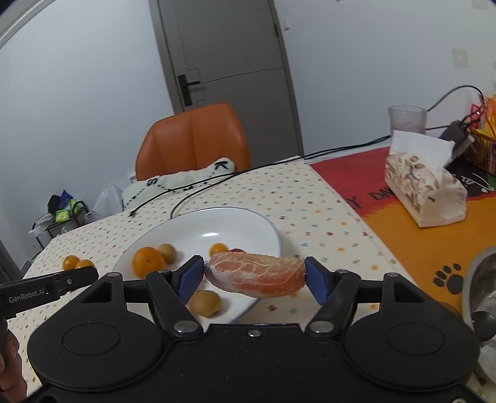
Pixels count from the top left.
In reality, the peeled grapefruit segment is 24 millimeters wide.
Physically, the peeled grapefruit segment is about 57 millimeters in length.
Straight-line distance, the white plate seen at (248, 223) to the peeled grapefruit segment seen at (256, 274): 166 millimeters.
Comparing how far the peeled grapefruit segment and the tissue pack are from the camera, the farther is the tissue pack.
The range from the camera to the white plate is 283 millimeters.
